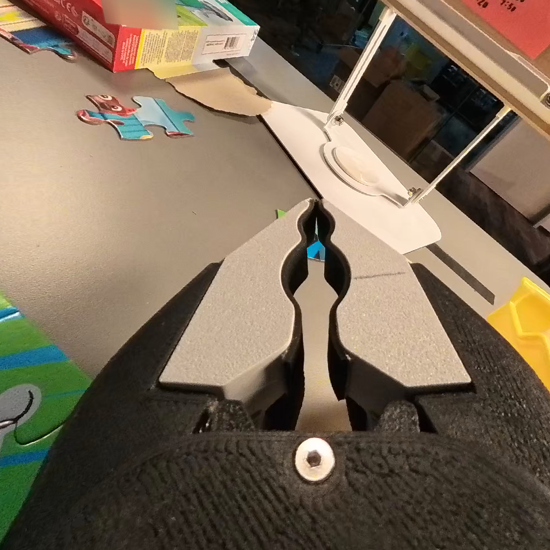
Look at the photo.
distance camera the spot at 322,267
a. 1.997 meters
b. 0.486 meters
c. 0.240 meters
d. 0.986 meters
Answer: c
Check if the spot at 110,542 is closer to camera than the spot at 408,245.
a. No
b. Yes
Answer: b
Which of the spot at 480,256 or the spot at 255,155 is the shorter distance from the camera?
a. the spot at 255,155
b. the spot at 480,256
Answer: a
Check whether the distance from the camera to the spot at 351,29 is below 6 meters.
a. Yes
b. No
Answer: a
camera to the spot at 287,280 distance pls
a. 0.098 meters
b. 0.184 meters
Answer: a
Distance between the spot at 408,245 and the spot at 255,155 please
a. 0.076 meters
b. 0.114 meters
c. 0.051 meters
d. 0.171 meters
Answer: d
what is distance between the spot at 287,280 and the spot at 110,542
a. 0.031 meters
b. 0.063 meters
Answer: b
